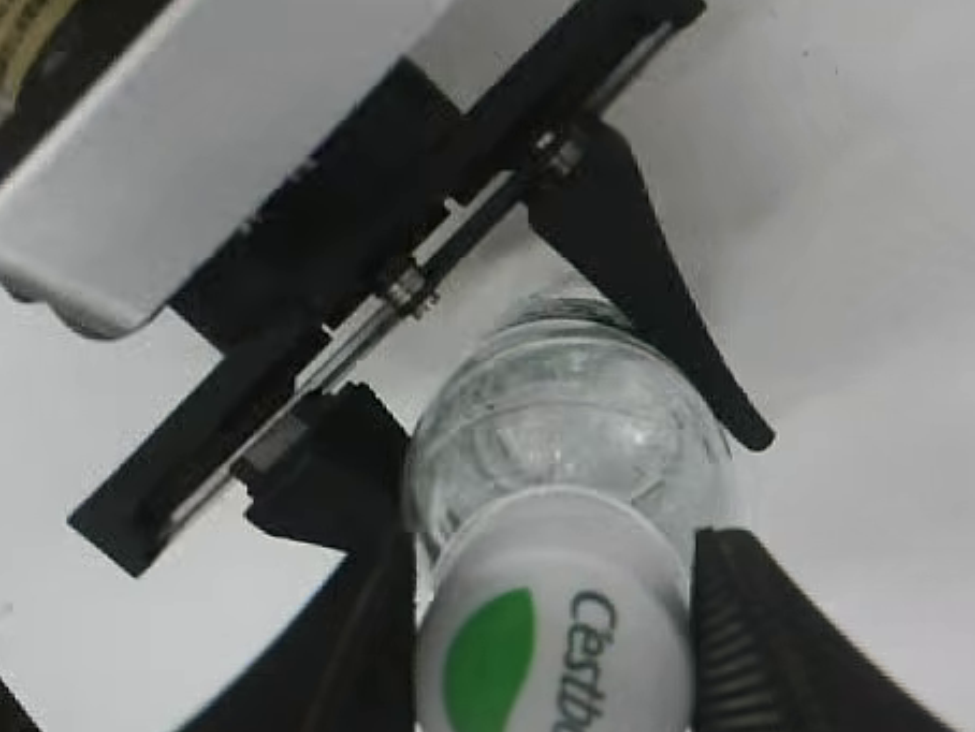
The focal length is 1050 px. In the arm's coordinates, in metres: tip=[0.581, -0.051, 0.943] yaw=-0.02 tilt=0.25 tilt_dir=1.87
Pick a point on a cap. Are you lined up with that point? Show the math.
Cap: pixel (550, 683)
Where the gripper would land: (557, 610)
Error right in the picture ≈ -0.001 m
Error up in the picture ≈ -0.005 m
Picture right, in the arm's axes = (cos(yaw), sin(yaw)) = (cos(-0.02), sin(-0.02)) = (1.000, -0.020)
Picture up, in the arm's axes = (-sin(yaw), cos(yaw)) = (0.020, 1.000)
Move = error right * picture right + error up * picture up = -0.001 * (1.000, -0.020) + (-0.005) * (0.020, 1.000) = (-0.001, -0.005) m
Goal = tip + move = (0.581, -0.051) + (-0.001, -0.005) = (0.580, -0.056) m
Distance to move = sqrt((-0.001)^2 + (-0.005)^2) = 0.005 m
Lined up (within 0.02 m)? 0.005 < 0.02, so yes
